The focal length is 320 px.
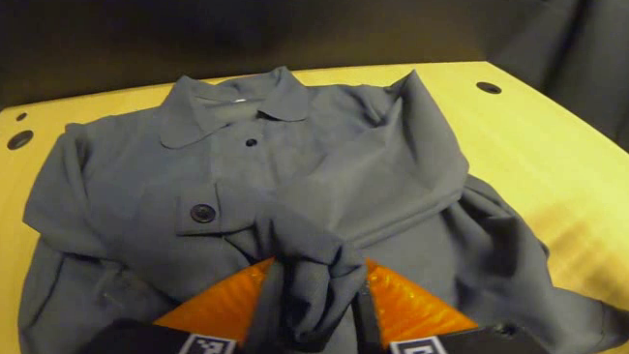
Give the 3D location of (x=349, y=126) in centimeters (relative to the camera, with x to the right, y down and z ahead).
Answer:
(4.4, -7.1, 37.6)

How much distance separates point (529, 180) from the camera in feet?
1.065

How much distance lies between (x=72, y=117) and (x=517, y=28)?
0.902m

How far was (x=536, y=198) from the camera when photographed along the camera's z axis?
0.298 m

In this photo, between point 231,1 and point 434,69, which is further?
point 434,69

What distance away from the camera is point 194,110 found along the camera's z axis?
0.376 metres

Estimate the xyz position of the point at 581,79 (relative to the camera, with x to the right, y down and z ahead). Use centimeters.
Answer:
(59.8, -20.9, 46.8)

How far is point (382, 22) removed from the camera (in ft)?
1.452

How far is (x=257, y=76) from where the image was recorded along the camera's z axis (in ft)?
1.526

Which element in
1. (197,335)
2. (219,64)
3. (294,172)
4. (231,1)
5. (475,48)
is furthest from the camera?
(475,48)

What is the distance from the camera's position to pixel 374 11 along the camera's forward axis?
417 millimetres

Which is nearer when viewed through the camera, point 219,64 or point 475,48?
point 219,64

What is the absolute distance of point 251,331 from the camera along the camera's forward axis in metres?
0.084

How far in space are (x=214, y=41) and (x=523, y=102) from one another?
57.2cm

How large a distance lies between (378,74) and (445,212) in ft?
1.184

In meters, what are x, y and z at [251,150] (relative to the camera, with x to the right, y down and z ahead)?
(-0.069, -0.032, 0.333)

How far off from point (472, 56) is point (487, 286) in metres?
0.581

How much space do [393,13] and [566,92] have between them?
48.4 cm

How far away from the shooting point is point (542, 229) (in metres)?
0.261

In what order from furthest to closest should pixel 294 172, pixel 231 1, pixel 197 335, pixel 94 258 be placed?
pixel 231 1, pixel 294 172, pixel 94 258, pixel 197 335

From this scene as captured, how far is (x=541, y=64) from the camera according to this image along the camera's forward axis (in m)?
0.564

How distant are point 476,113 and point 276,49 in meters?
0.348

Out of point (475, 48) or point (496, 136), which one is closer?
point (496, 136)
